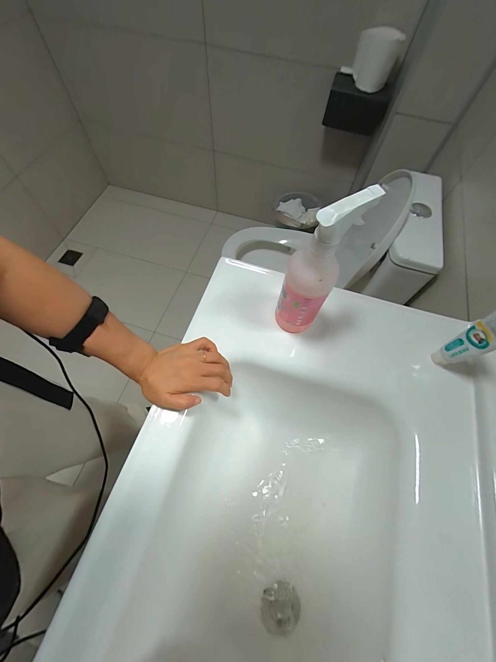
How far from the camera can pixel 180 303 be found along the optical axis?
1647mm

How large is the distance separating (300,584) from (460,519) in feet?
0.846

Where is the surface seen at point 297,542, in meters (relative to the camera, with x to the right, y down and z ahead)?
(0.083, 0.352, 0.450)

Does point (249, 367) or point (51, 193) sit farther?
point (51, 193)

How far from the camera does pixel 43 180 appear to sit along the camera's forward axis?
1310 mm

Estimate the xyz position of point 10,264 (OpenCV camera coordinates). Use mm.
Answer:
(-221, -62, 253)

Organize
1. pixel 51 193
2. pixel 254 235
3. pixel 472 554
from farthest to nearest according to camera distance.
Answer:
pixel 51 193 > pixel 254 235 > pixel 472 554

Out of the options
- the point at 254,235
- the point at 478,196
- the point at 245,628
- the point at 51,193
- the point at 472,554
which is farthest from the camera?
the point at 51,193

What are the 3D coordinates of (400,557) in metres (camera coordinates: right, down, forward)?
(0.218, 0.324, 0.388)

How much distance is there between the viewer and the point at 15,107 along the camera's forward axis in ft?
3.584

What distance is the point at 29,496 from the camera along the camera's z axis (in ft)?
1.214

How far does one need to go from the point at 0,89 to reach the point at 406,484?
1.777 m

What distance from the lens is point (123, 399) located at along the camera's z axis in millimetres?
1156

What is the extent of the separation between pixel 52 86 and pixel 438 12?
139.4 centimetres

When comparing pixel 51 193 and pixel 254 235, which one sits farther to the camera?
pixel 51 193

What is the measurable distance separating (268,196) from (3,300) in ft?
4.959

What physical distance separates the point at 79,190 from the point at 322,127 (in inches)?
50.11

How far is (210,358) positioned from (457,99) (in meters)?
1.097

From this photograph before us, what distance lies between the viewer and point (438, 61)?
78.5 centimetres

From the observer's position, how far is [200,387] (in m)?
0.391

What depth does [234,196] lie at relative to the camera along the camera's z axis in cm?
160.3

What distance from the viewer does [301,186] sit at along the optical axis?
139.3cm

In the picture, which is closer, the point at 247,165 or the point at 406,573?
the point at 406,573
